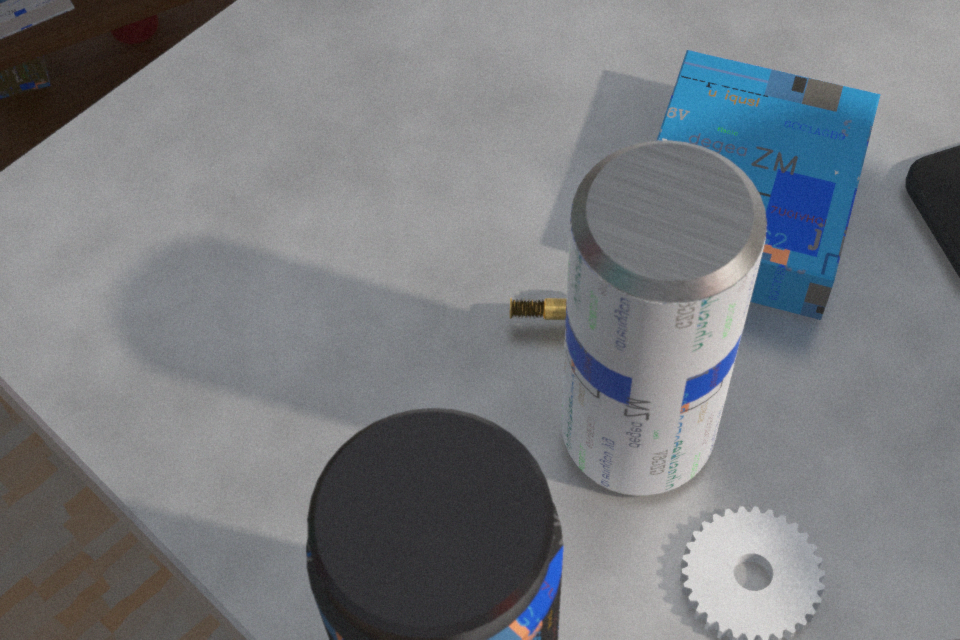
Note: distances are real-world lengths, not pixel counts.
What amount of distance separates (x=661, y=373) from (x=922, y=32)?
0.841 feet

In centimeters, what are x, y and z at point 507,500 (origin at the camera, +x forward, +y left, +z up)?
(35.6, -0.7, -4.3)

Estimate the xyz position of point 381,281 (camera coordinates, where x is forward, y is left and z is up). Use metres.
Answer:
(0.549, 0.036, 0.014)

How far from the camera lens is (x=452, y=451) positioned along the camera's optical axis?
1.191ft

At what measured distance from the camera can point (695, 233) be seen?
0.395 m

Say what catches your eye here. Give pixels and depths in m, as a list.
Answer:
- can [655, 311]: 0.394 m
- jar [434, 534]: 0.352 m

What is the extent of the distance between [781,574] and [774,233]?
0.120 metres

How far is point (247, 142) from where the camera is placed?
58.3 cm

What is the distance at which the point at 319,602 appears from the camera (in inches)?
14.36

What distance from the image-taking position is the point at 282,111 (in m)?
0.590

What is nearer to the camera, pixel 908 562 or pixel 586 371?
pixel 586 371

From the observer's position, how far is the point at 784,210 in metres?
0.525

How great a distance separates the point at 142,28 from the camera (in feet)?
5.487

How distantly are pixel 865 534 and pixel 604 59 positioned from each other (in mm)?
220

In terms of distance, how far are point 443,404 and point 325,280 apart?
0.068 m

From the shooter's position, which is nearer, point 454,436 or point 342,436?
point 454,436

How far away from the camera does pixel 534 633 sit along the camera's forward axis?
36.6 cm

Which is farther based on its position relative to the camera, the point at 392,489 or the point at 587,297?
the point at 587,297
